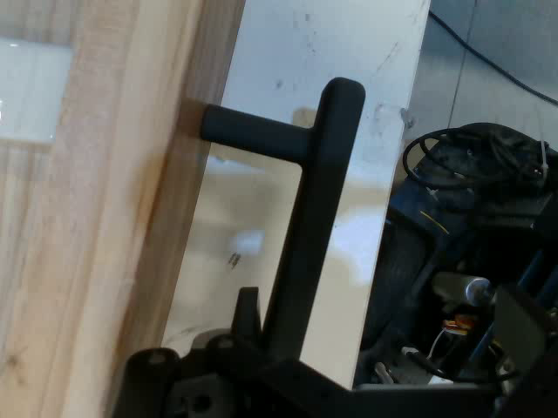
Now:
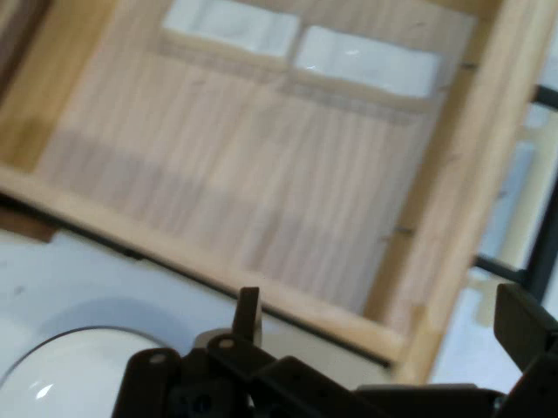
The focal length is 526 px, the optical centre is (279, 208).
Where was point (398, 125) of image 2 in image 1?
[37, 183]
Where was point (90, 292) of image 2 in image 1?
out of view
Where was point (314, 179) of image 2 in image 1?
out of view
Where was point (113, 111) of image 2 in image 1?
out of view
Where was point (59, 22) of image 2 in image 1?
out of view
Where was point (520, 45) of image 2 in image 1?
[114, 96]
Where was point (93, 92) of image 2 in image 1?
out of view
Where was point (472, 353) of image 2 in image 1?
out of view
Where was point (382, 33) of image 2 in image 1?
out of view
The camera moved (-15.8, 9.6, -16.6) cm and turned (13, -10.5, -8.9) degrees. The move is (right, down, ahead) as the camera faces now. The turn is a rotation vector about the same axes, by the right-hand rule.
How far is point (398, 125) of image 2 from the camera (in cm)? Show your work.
Same point in image 1: (37, 183)
Lens distortion: small
Without the rotation = (37, 183) rotated by (-13, 10.5, 8.9) degrees = (142, 273)
Parallax in x = 142 - 398 = -256 px
Pixels from centre = 142 - 279 = -137 px
Depth = (focal length · move right - pixels from centre · move ahead) / parallax = (526 · (-15.8) - (-137) · (-16.6)) / (-256) = (-8310.8 - 2274.2) / (-256) = -10585 / (-256) = 41.3 cm
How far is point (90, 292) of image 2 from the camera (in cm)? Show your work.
Same point in image 1: out of view, so can't triangulate
Depth by eye ≈ 43.5 cm
